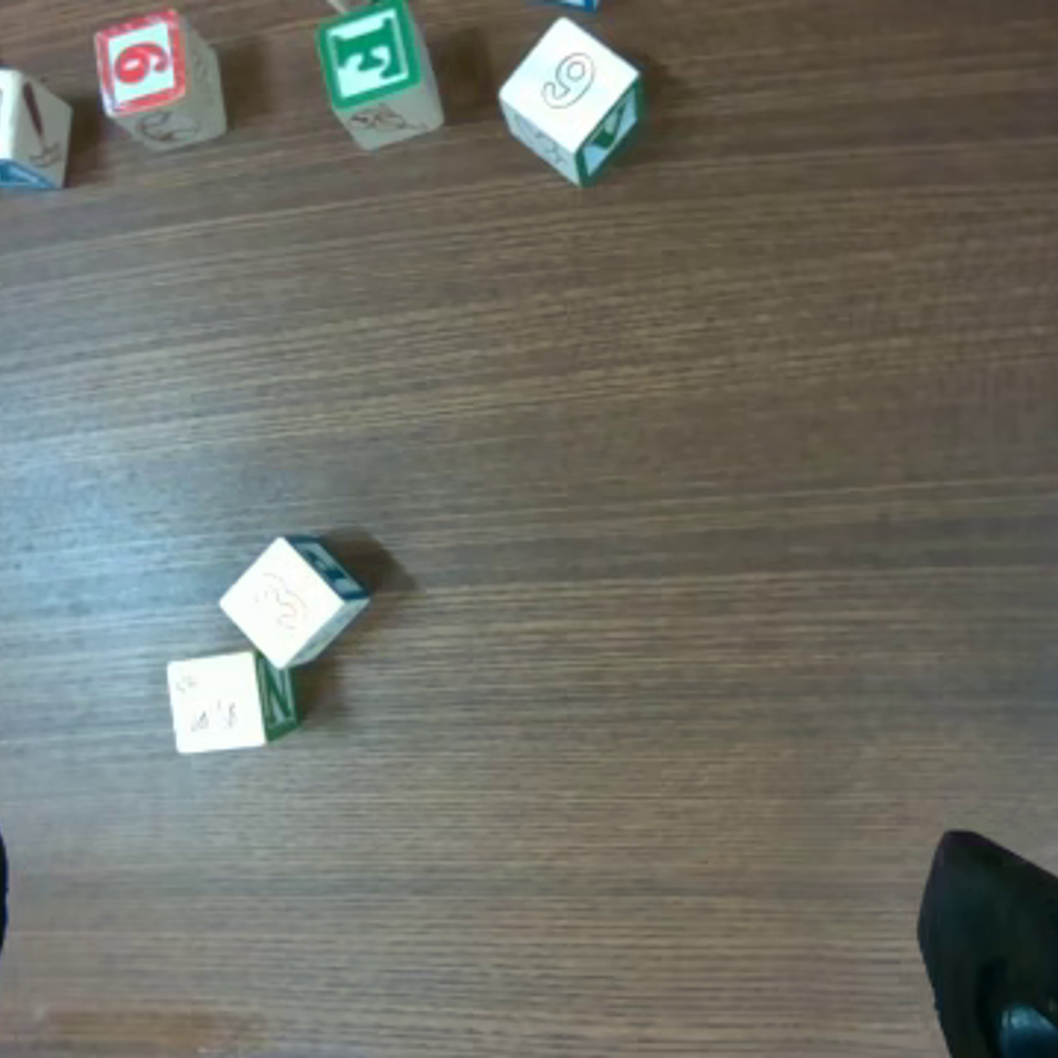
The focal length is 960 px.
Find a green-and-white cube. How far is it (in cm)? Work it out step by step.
Pixel: (371, 48)
Endpoints: (330, 91), (427, 58)
Size in pixels = √((427 − 330)² + (91 − 58)²) = 102 px
Actual size ≈ 3.2 cm
Distance from the camera = focal length × actual size / size in pixels = 960 × 3.2 / 102 = 30.1 cm
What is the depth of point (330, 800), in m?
0.321
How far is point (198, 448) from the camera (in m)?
0.333
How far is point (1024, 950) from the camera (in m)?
0.078
